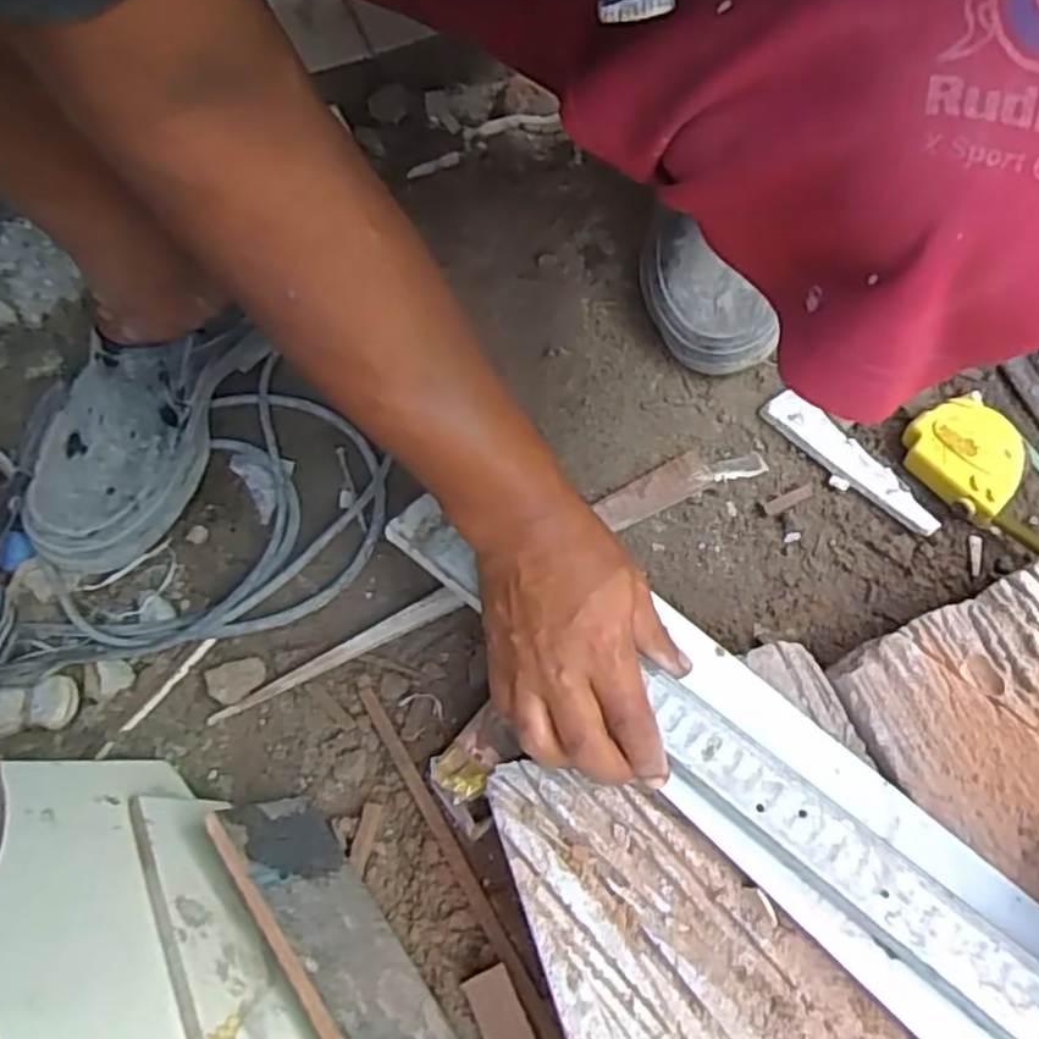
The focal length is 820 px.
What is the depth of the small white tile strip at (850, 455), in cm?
59.3
